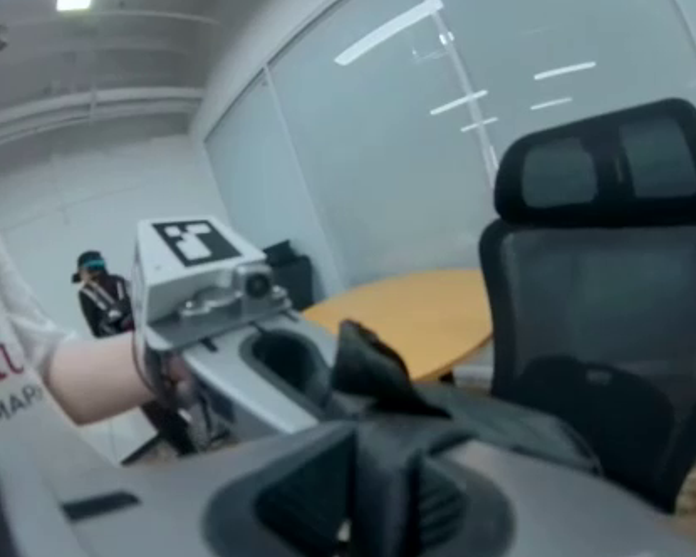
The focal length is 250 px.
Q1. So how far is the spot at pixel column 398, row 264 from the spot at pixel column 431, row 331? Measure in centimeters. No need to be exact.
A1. 76 cm.

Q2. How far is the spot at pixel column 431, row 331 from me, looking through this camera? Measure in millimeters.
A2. 677 mm.

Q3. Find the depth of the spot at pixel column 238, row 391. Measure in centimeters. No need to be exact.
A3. 11 cm.

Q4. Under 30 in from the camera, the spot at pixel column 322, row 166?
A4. No.

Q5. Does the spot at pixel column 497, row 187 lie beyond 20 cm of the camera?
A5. Yes.

